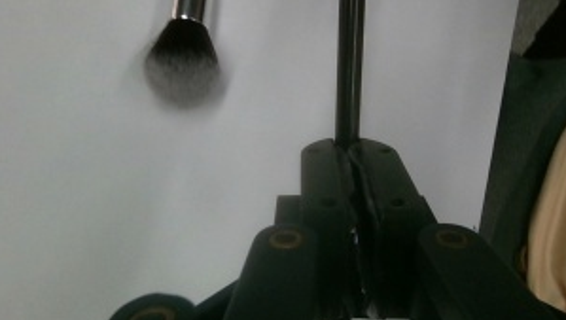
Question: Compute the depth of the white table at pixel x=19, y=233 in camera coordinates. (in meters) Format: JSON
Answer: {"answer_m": 0.18}

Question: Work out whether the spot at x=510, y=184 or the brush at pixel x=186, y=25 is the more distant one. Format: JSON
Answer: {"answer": "spot at x=510, y=184"}

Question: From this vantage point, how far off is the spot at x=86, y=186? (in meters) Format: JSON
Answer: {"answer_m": 0.19}

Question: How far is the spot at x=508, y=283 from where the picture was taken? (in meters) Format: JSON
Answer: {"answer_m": 0.06}

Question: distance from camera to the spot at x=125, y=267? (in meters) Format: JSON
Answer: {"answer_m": 0.18}

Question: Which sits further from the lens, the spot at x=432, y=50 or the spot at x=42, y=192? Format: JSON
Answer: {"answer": "spot at x=432, y=50"}

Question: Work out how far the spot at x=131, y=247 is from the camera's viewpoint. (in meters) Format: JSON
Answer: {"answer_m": 0.19}

